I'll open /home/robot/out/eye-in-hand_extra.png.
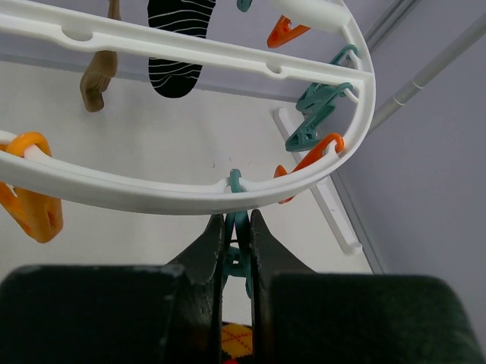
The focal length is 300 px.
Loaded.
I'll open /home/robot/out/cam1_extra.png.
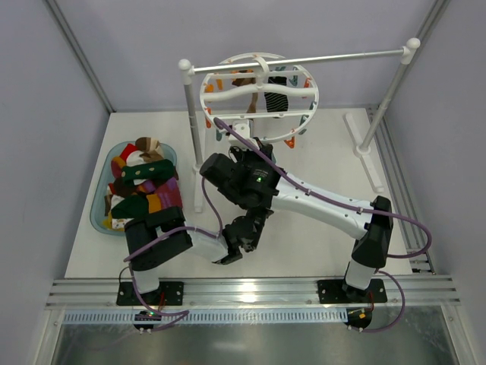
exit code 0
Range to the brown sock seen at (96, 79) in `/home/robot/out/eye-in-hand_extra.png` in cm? 41.4 cm
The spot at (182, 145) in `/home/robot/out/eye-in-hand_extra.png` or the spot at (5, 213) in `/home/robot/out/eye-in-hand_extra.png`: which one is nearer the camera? The spot at (5, 213) in `/home/robot/out/eye-in-hand_extra.png`
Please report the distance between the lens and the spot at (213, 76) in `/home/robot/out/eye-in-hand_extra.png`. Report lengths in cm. 66.8 cm
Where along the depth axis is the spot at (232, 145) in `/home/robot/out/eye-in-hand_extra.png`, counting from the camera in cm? 60.8 cm
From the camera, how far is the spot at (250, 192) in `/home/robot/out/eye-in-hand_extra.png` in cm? 12.0 cm
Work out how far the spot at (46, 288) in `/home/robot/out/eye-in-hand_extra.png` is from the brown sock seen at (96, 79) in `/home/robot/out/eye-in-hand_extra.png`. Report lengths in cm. 45.0 cm
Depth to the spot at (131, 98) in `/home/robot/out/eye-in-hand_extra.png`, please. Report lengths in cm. 55.5 cm
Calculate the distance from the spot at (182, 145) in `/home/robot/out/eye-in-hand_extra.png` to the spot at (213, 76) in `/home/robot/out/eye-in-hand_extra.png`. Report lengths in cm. 21.2 cm
